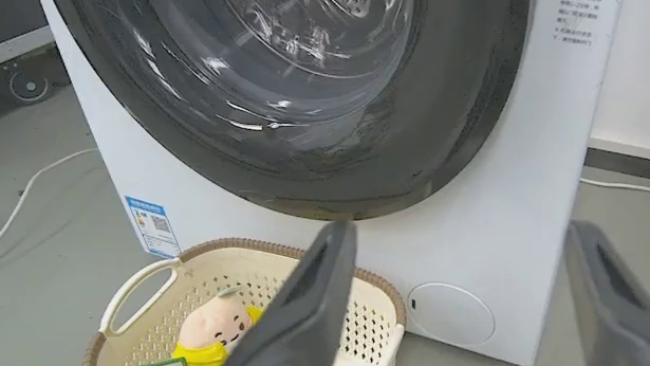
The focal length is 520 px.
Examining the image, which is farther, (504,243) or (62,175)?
(62,175)

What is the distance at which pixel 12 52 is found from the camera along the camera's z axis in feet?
4.32

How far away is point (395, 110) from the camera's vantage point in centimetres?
45.1

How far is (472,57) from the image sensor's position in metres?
0.38

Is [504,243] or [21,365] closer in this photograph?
[504,243]

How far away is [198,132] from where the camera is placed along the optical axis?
583 millimetres

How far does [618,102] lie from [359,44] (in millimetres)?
617

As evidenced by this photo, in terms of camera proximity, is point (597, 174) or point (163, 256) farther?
point (597, 174)

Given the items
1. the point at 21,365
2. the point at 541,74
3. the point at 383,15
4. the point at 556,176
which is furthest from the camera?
the point at 21,365

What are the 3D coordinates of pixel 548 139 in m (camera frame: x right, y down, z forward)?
(0.190, -0.039, 0.423)

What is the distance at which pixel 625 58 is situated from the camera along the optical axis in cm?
83.6

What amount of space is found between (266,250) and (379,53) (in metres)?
0.29

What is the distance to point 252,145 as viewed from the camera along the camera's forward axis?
55.8cm

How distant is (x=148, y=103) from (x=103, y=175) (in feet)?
1.96

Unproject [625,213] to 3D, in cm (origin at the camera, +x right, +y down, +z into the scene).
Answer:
(54.2, 5.3, 85.8)

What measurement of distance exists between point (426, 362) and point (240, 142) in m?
0.37

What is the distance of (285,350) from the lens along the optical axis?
0.268 ft

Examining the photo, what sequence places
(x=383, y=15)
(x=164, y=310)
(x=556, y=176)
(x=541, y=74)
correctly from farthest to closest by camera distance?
(x=164, y=310), (x=383, y=15), (x=556, y=176), (x=541, y=74)

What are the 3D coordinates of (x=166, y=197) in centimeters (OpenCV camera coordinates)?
(-20.6, 2.0, 75.6)

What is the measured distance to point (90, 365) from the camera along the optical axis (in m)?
0.56

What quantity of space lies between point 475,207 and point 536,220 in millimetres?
63

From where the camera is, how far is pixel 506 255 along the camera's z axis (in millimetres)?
519

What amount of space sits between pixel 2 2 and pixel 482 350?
123.5cm
